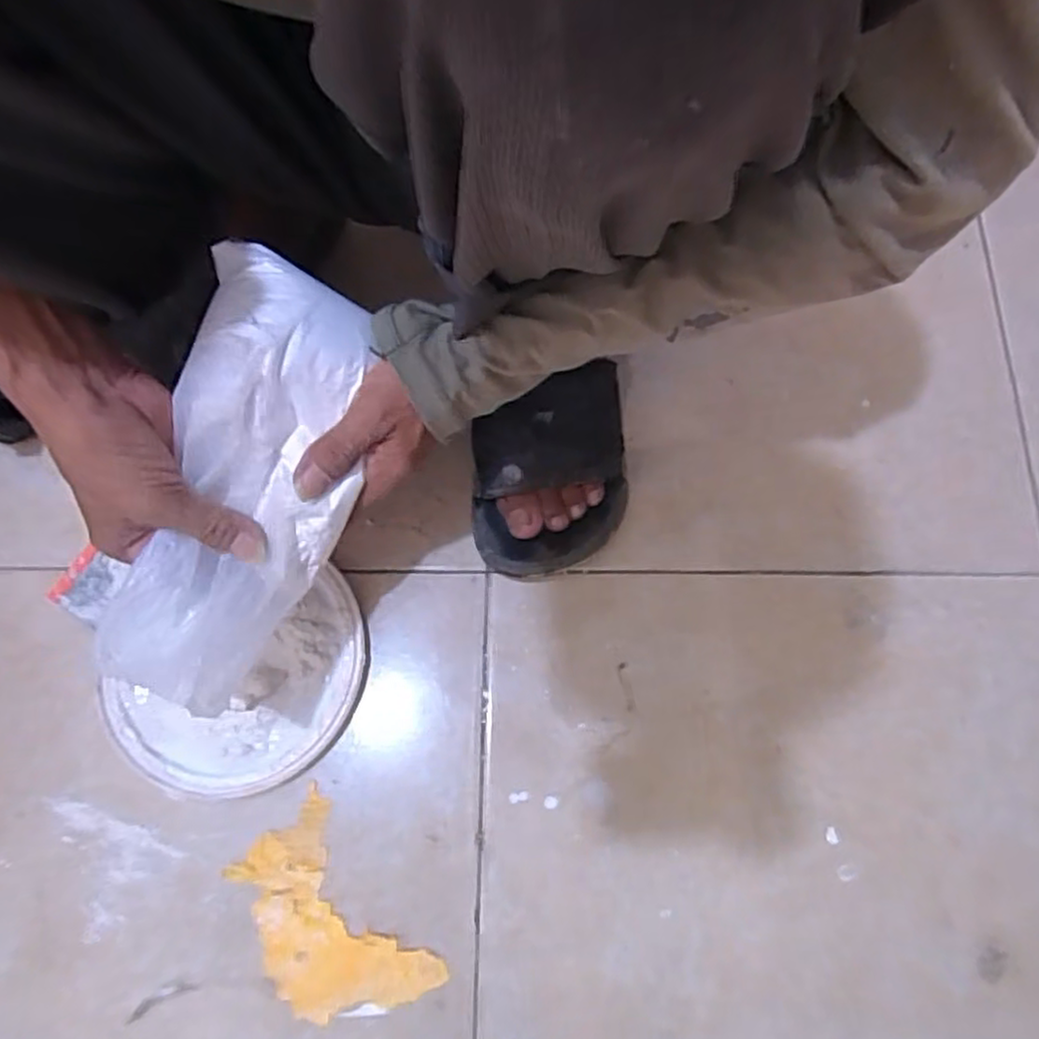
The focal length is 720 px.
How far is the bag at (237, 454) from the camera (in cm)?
39.2
